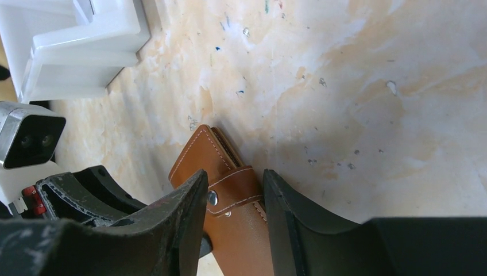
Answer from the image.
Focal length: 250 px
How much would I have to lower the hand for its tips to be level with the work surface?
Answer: 1.6 centimetres
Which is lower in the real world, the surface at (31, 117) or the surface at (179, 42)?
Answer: the surface at (179, 42)
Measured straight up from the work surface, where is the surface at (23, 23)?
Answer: 5.9 centimetres
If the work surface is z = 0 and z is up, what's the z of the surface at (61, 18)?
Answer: 2.3 centimetres
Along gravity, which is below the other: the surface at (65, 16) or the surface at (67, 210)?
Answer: the surface at (65, 16)
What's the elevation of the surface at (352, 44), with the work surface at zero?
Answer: 0.0 centimetres
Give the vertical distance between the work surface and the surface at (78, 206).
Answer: 7.9 centimetres
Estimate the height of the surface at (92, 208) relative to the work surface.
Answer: 7.2 centimetres
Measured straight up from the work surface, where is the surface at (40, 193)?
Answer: 9.5 centimetres
